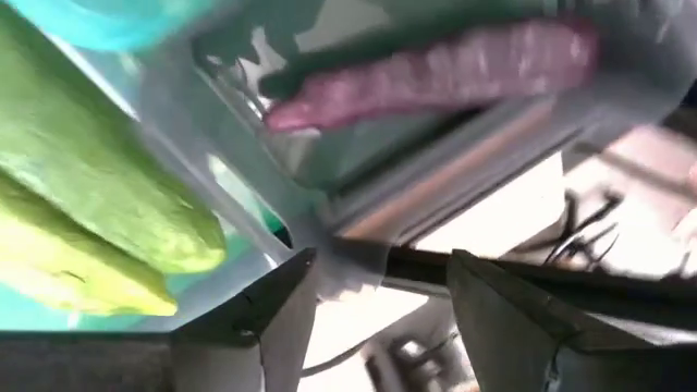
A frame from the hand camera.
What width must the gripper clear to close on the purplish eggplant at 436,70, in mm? 29 millimeters
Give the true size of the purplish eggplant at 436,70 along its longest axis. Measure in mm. 158 millimeters
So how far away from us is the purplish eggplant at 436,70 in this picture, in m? 0.165 meters
